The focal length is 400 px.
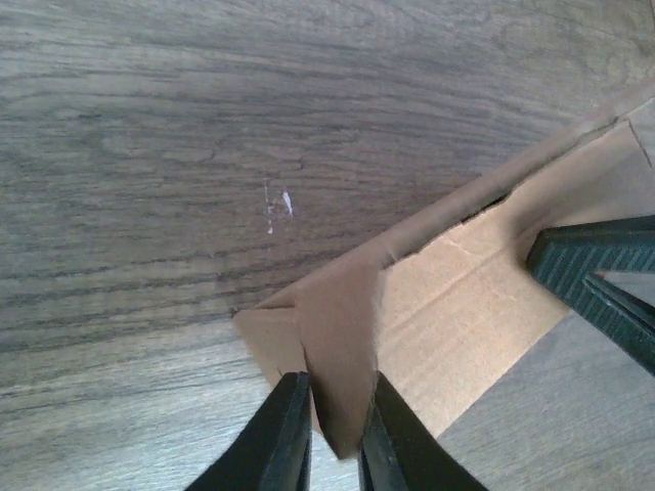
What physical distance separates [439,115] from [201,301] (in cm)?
18.2

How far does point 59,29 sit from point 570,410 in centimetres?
35.7

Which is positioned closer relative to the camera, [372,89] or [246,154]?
[246,154]

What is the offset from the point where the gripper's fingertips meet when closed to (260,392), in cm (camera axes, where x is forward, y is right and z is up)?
(9.1, -3.4, -3.2)

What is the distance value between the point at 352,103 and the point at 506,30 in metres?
0.153

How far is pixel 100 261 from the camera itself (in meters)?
0.166

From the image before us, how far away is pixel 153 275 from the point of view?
0.173 metres

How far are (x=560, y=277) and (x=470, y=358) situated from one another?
0.040 metres

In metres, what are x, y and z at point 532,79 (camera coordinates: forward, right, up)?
(0.295, 0.150, 0.126)

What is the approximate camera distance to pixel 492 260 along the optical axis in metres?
0.135

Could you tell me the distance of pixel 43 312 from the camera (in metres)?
0.156

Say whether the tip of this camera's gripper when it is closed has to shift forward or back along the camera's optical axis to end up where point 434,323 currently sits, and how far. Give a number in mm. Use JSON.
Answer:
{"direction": "forward", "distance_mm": 26}

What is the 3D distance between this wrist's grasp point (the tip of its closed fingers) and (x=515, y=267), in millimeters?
81

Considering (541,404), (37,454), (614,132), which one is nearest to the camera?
(37,454)

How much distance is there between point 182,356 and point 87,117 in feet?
0.365

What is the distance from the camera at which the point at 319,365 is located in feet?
0.353

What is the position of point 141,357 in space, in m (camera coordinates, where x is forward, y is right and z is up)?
(0.167, -0.080, -0.046)

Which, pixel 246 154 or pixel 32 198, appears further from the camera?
pixel 246 154

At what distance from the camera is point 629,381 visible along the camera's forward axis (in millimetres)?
296

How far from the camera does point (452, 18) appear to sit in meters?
0.270

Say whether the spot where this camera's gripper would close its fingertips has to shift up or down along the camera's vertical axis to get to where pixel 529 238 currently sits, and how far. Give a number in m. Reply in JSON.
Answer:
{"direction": "up", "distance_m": 0.038}

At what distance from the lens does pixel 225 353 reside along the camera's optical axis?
182mm

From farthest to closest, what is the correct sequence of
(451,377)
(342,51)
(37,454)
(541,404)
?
(541,404)
(342,51)
(37,454)
(451,377)

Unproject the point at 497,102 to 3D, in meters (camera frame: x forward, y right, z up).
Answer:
(0.277, 0.115, 0.102)

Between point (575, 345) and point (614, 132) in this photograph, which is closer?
point (614, 132)

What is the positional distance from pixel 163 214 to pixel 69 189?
0.038m

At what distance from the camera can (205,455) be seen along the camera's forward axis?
0.565ft
